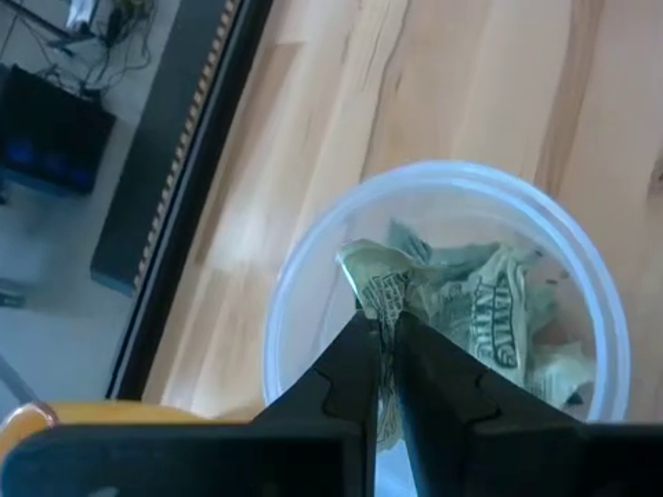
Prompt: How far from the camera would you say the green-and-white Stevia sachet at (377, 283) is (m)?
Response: Depth: 0.113 m.

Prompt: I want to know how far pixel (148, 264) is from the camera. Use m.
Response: About 0.329 m.

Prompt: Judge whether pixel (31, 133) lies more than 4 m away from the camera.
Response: No.

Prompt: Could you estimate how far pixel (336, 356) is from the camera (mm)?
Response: It's about 80 mm away.

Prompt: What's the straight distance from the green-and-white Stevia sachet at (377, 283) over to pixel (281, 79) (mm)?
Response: ~250 mm

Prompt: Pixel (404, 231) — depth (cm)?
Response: Depth: 14.7 cm.

